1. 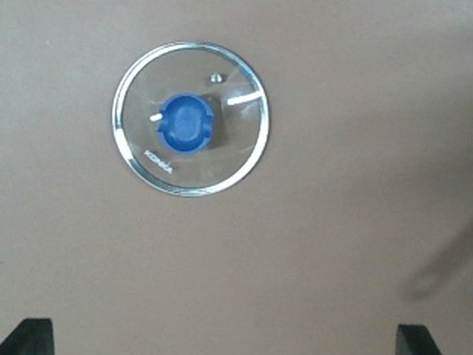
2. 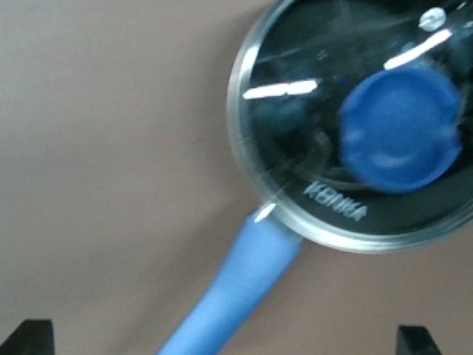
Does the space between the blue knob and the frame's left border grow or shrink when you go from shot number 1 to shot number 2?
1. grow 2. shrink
1
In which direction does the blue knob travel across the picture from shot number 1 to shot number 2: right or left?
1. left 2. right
2
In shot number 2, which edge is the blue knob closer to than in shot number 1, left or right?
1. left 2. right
2
